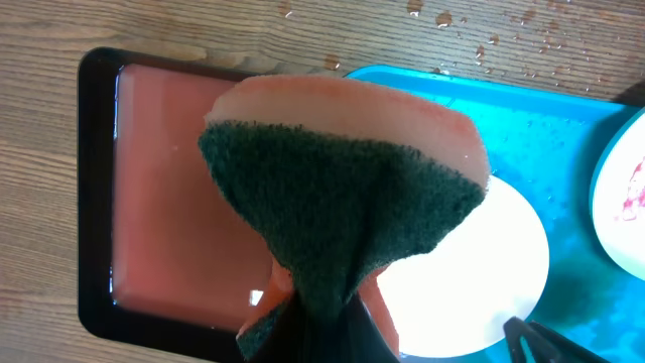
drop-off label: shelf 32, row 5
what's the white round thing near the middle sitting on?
the blue tray
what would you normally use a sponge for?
scrubbing and washing dishes
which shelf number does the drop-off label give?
the label says shelf 32.
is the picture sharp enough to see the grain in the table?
yes, the wood grain shows up clearly.
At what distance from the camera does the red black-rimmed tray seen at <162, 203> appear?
32.3 cm
